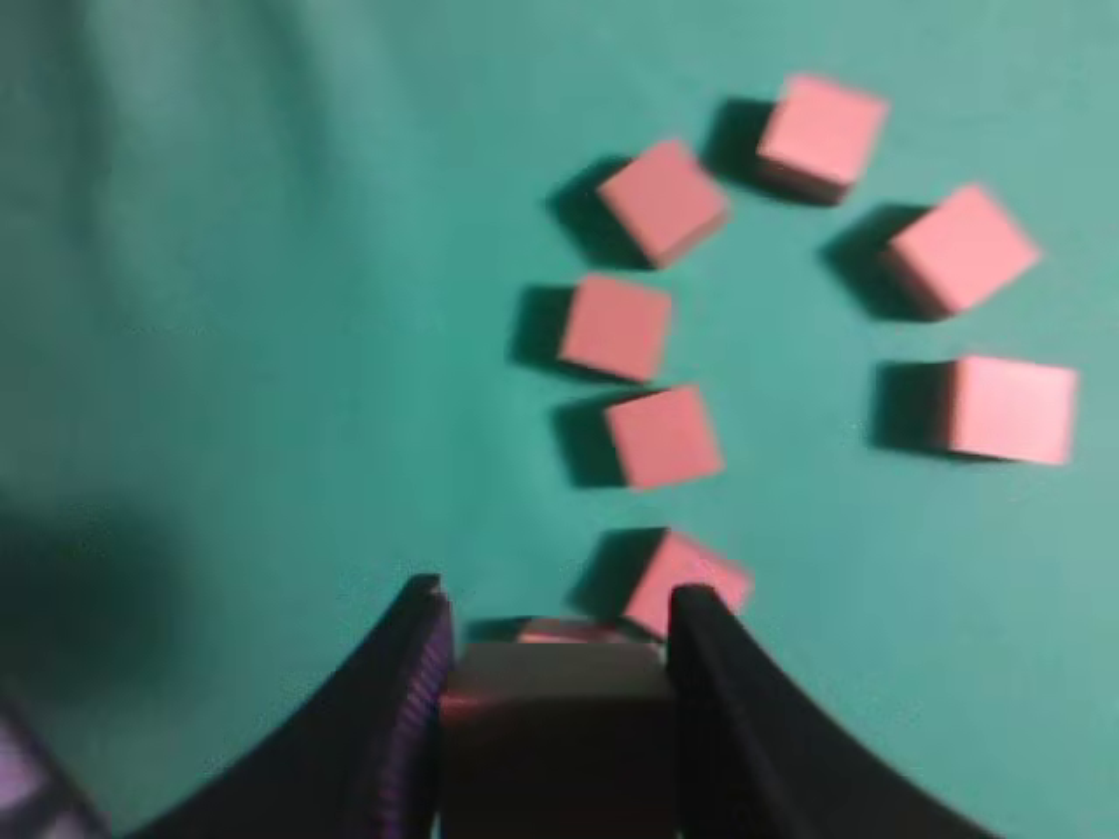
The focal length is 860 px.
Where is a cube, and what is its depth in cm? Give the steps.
Position in the image: (558, 733)
Endpoints: (441, 740), (674, 740)
Size in the image = 674 - 441 = 233 px
Real size ~ 2.7 cm
Depth = focal length * real size / size in the image = 860 * 2.7 / 233 = 10.0 cm
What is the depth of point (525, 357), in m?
0.318
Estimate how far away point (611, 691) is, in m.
0.105
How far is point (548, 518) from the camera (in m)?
0.312
